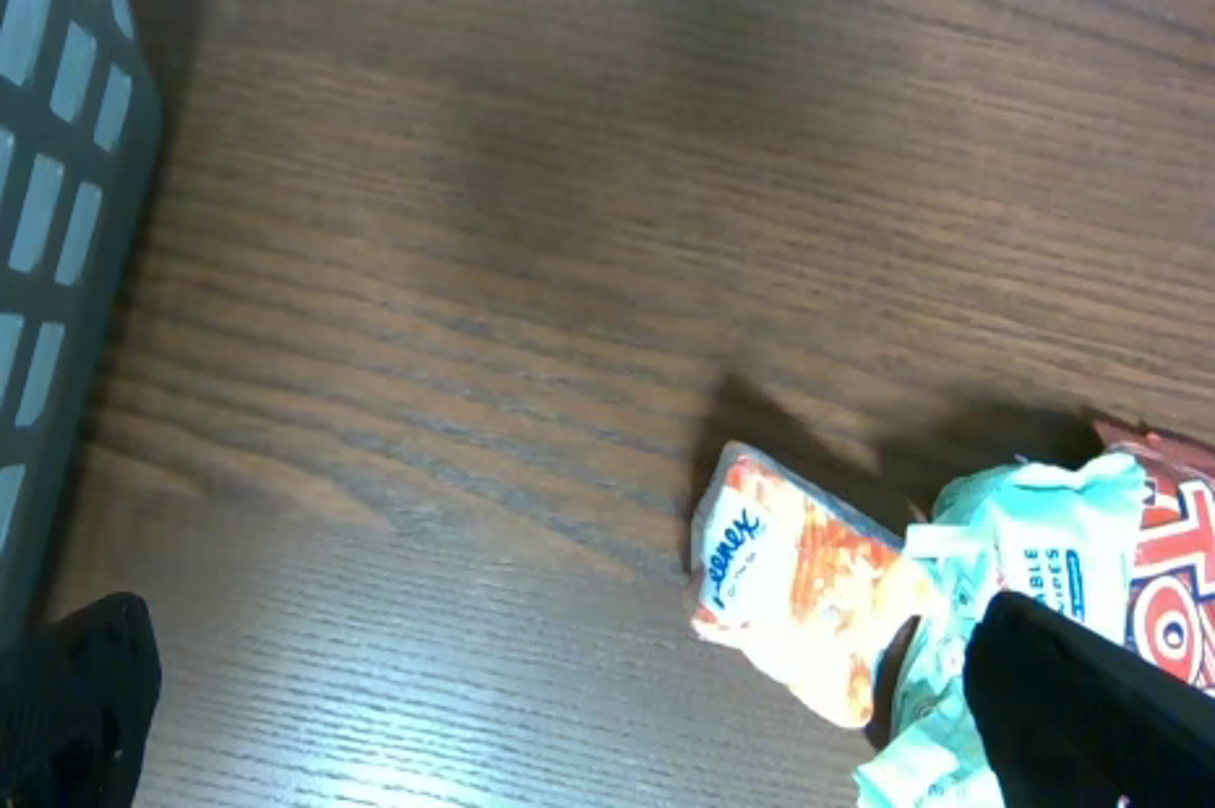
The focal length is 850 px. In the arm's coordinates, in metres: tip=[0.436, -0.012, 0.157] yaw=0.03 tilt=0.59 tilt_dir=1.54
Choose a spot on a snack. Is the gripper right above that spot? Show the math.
Snack: pixel (804, 577)
Spot straight below the gripper: (536, 523)
Error right in the image ≈ 0.068 m
Error up in the image ≈ -0.010 m
Image right, in the arm's axes = (cos(yaw), sin(yaw)) = (cos(0.03), sin(0.03)) = (1.000, 0.030)
Image up, in the arm's axes = (-sin(yaw), cos(yaw)) = (-0.030, 1.000)
Move = error right · image right + error up · image up = 0.068 · (1.000, 0.030) + (-0.010) · (-0.030, 1.000) = (0.068, -0.008) m
Target = tip + move = (0.436, -0.012) + (0.068, -0.008) = (0.504, -0.020) m
Distance to move = √(0.068² + (-0.008)²) = 0.068 m
Lined up (within 0.02 m)? 0.068 ≥ 0.02, so no
